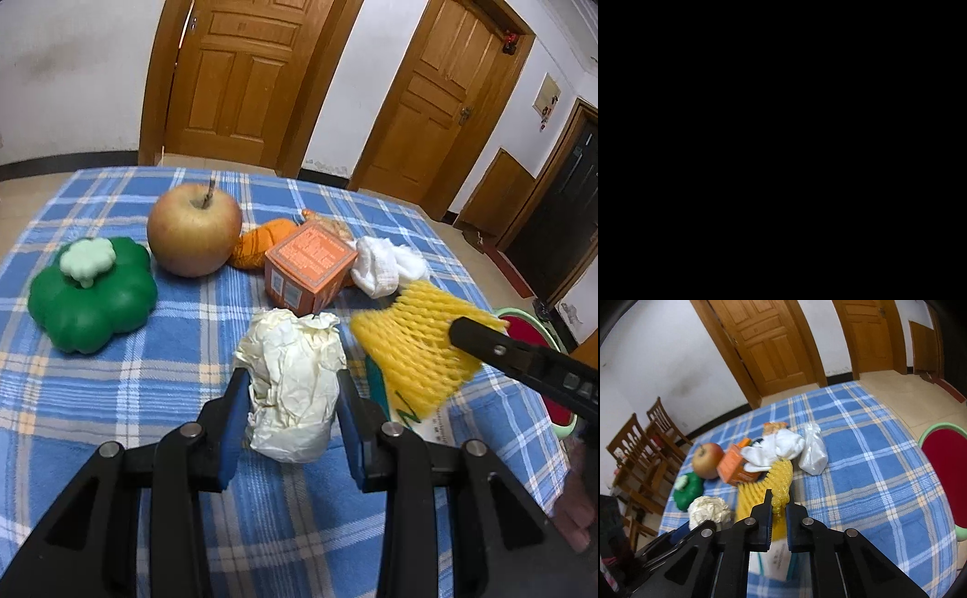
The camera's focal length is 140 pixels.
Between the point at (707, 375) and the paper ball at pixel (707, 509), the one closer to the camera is the paper ball at pixel (707, 509).
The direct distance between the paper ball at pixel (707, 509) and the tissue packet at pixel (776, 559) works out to 96 mm.
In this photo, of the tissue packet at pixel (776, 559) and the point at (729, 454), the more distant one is the point at (729, 454).
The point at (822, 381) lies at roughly 1441 mm from the camera.
